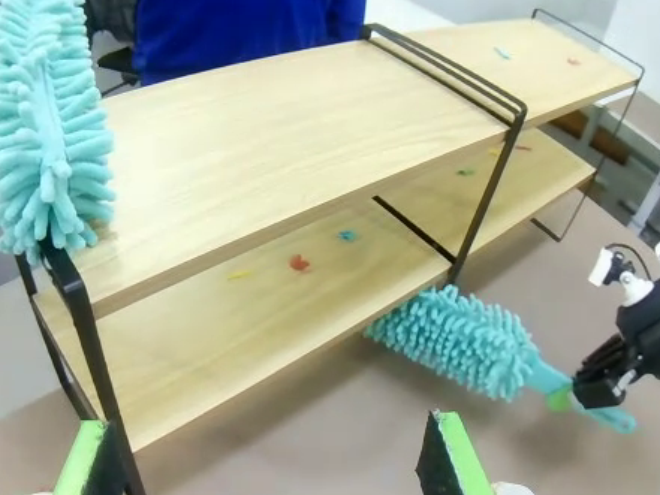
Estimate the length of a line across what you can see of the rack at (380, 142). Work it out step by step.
True span ≈ 28.7 cm
Opposite edges: (211, 71), (393, 304)
Apparent span = √((393 - 211)² + (304 - 71)²) = 296 px
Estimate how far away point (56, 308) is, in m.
0.486
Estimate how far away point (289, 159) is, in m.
0.377
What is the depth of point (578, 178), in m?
0.737
